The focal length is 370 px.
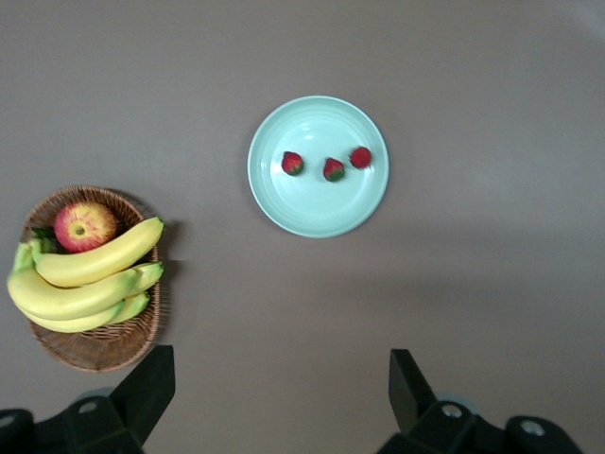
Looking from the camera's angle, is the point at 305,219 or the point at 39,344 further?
the point at 39,344

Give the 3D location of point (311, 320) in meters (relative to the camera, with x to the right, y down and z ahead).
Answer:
(0.009, 0.138, 0.569)

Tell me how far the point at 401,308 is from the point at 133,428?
1.628 feet

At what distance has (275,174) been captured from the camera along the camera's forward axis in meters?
0.541

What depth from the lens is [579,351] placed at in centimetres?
56.7

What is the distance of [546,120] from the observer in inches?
20.91

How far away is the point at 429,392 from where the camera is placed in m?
0.118

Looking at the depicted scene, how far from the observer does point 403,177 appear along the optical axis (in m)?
0.544

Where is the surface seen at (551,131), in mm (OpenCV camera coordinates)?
(361, -145, 533)

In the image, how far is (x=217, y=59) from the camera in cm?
53.0

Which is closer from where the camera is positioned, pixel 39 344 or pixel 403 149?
pixel 403 149

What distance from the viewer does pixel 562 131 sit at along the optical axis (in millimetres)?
532

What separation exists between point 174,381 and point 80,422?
0.056 m

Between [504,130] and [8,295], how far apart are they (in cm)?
80.4

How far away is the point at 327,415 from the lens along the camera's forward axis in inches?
23.02

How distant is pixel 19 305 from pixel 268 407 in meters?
0.382
